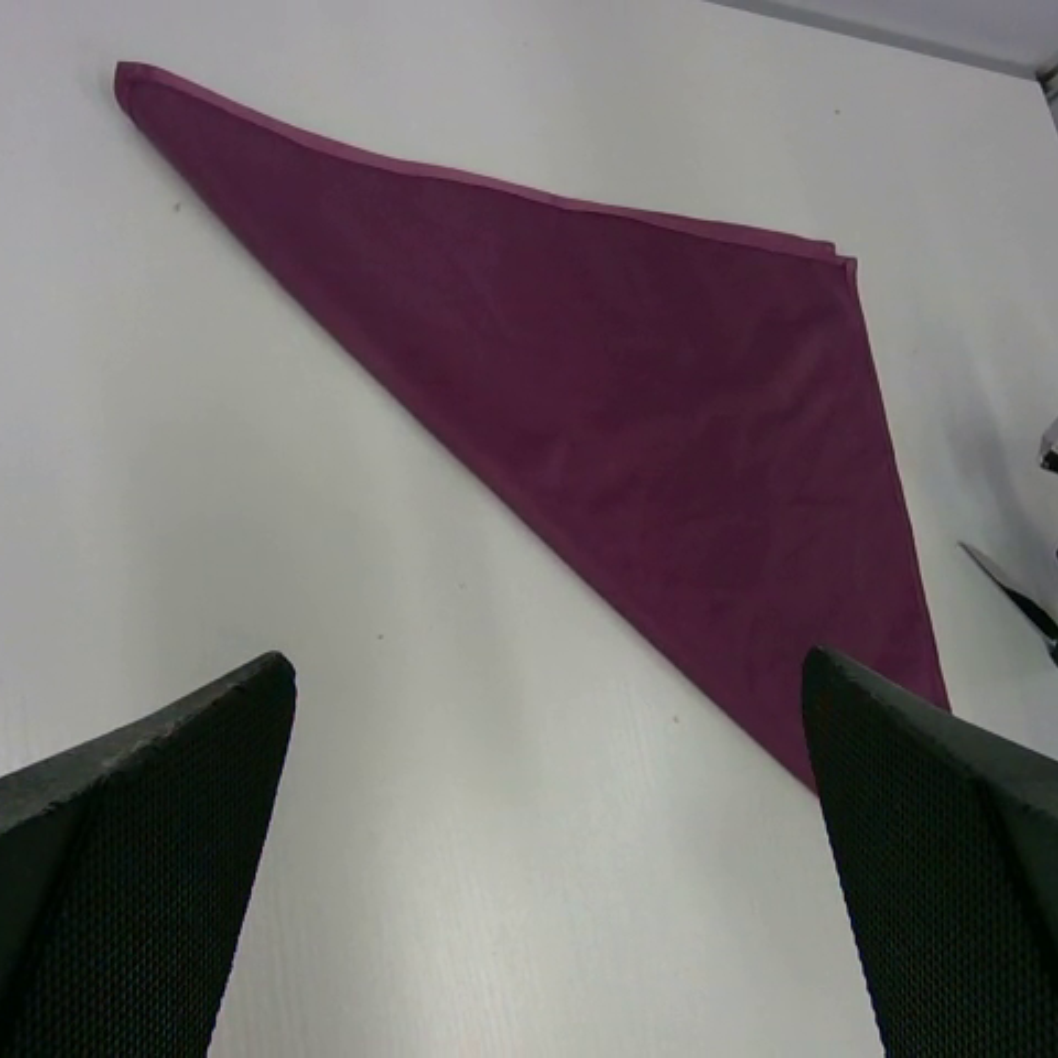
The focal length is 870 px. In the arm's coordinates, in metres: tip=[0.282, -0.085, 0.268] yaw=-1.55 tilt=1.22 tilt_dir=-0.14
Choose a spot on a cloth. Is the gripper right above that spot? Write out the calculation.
Cloth: at (653, 380)
Where the gripper would land: (297, 741)
Gap right in the picture ≈ 0.189 m
Gap up in the picture ≈ 0.216 m
Picture right, in the arm's axes = (cos(yaw), sin(yaw)) = (cos(-1.55), sin(-1.55)) = (0.021, -1.000)
Picture up, in the arm's axes = (-sin(yaw), cos(yaw)) = (1.000, 0.021)
Move = gap right × picture right + gap up × picture up = 0.189 × (0.021, -1.000) + 0.216 × (1.000, 0.021) = (0.220, -0.184) m
New position = tip + move = (0.282, -0.085) + (0.220, -0.184) = (0.502, -0.269) m
Distance to move = √(0.220² + (-0.184)²) = 0.287 m
Lined up (within 0.02 m)? 0.287 ≥ 0.02, so no
